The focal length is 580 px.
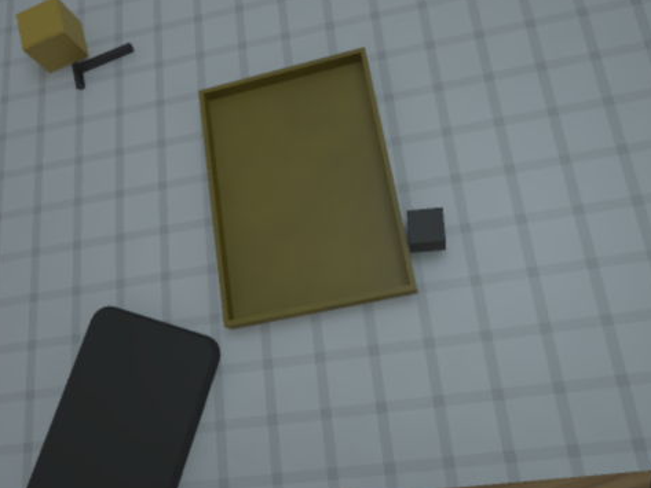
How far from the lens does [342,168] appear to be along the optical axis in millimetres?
315

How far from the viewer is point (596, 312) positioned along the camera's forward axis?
0.899ft

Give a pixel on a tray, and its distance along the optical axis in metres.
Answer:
(302, 193), 0.315 metres

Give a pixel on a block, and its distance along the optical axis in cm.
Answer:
[425,230], 28.2 cm

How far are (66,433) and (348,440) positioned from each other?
14.7cm

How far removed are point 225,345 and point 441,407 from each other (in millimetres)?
114

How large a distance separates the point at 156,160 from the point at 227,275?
8.9cm

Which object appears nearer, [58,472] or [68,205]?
[58,472]

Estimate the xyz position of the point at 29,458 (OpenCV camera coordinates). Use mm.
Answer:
(-159, 115, 310)

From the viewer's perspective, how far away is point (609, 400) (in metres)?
0.264

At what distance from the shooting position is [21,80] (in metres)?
0.378

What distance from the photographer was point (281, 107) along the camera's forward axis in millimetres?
331

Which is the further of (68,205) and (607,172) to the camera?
(68,205)

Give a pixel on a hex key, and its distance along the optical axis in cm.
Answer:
(98, 62), 36.4 cm

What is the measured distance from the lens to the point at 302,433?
0.286m

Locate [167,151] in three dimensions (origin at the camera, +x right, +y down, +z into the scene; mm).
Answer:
(-94, -55, 342)

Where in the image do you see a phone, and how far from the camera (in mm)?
[116,444], 294 mm

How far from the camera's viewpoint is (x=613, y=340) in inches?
10.62

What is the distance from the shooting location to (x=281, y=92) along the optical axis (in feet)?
1.096

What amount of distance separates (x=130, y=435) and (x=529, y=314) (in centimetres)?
20.7
